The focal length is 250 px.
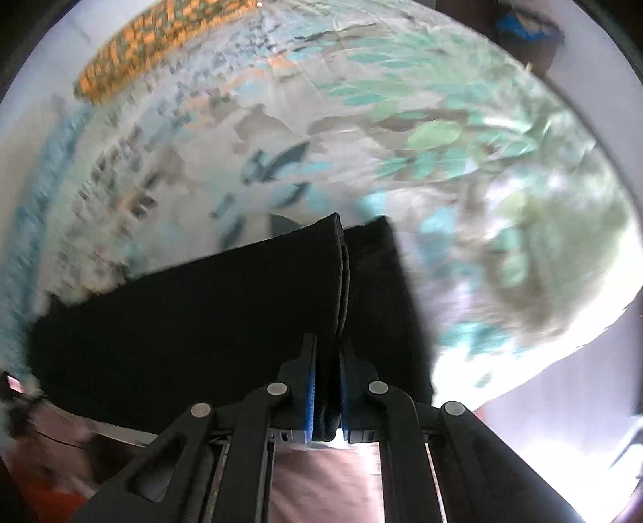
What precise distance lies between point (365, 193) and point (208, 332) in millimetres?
163

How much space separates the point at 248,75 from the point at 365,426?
43.4 centimetres

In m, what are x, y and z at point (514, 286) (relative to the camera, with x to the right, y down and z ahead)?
(0.134, 0.006, 0.137)

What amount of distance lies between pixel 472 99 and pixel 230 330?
0.323 metres

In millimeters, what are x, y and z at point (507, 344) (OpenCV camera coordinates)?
(122, 45, 128)

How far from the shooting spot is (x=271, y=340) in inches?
6.25

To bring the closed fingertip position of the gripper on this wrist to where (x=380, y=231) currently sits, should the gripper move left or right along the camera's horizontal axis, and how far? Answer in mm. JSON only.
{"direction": "right", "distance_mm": 38}

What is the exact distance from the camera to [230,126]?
249 mm

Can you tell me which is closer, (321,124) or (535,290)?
(535,290)

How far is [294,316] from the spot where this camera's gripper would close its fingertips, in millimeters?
35

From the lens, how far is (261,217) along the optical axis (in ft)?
0.663

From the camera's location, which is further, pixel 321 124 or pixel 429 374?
pixel 321 124

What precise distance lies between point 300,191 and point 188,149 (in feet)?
0.654

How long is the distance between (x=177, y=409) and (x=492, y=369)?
0.249 meters

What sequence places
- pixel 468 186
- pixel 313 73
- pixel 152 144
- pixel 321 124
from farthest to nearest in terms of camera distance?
pixel 152 144, pixel 313 73, pixel 321 124, pixel 468 186

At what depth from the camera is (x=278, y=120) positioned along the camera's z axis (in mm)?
229

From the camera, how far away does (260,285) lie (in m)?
0.174

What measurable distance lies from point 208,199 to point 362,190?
0.153m

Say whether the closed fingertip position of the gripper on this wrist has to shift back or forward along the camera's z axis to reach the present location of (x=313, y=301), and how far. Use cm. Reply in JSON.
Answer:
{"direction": "forward", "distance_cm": 2.5}

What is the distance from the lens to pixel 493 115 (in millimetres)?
170

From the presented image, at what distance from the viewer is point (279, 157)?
8.43 inches

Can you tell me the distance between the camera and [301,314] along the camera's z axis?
15.5 centimetres

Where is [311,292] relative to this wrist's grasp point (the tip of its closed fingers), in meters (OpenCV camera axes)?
(-0.009, -0.027, 0.028)

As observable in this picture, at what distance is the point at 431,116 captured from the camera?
0.608ft

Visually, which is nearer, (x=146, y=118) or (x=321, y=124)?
(x=321, y=124)

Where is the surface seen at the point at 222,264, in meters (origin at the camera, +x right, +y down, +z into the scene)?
(-0.084, -0.010, 0.193)

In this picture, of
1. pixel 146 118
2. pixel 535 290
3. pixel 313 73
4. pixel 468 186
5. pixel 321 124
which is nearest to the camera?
pixel 535 290
